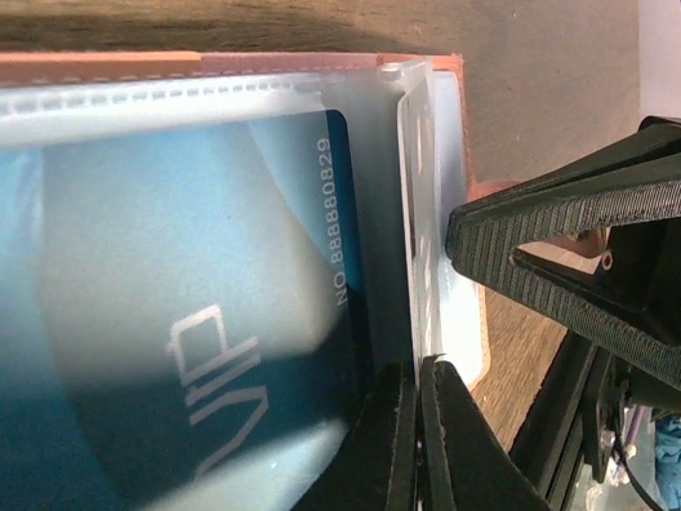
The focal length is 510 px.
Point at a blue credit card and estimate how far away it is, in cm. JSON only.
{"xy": [182, 332], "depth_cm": 6.4}
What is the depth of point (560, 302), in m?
0.132
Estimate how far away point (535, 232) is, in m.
0.127
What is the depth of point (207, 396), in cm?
6.7
